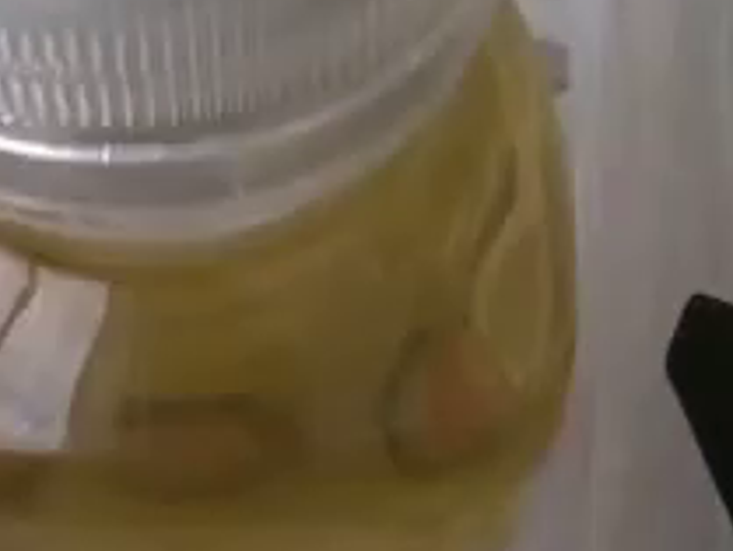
Comparing the spot at pixel (696, 96) and the spot at pixel (128, 475), the more distant object is the spot at pixel (696, 96).
Comparing the spot at pixel (654, 429) and the spot at pixel (194, 496), the more distant object is the spot at pixel (654, 429).
Looking through the camera, the spot at pixel (562, 521) is about 18.8 cm away.
